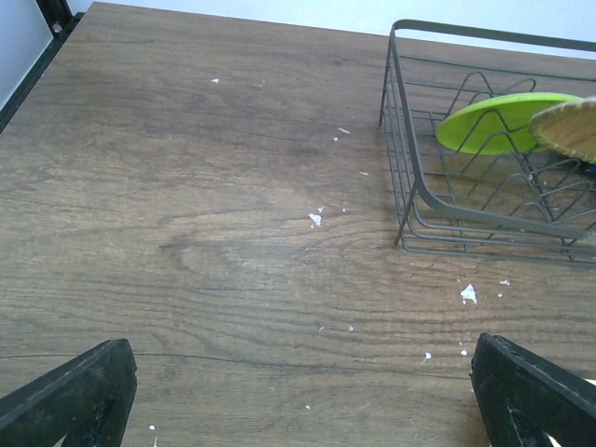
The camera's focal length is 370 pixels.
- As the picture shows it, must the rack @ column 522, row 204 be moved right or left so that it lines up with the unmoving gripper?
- Left
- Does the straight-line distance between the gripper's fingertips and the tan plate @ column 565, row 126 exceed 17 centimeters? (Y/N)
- Y
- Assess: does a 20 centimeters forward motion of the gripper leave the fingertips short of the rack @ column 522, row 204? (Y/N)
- Y
